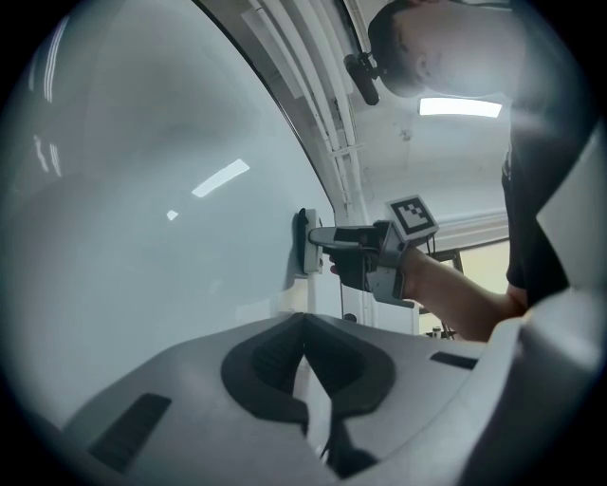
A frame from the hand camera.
> whats closer to the camera pixel (x=317, y=230) or pixel (x=379, y=193)
Reply in plain English.
Pixel (x=317, y=230) is nearer.
> how far away is pixel (x=392, y=324) from the camera in this shot
No need to be exact. Reply in plain English.
About 173cm.
> Depth of pixel (x=330, y=245) from the viewer? No need to be exact. Reply in plain English.
Estimated at 21cm.
> does pixel (x=296, y=289) sit further than 40cm away from the lens
Yes or no?
no
> Estimate depth: pixel (x=367, y=157). No need to be exact. Reply in plain English.
That's 208cm.
> distance from camera to pixel (x=215, y=158)? No need to be exact. Reply in plain English.
Estimated at 12cm.
> Not the pixel distance, the real one: how far is pixel (x=330, y=245) from pixel (x=296, y=289)? No need to be exact. Reply in plain English.
About 9cm, straight-line.
> how far away is pixel (x=392, y=324) from pixel (x=379, y=193)
No need to be exact. Reply in plain English.
Just about 211cm.
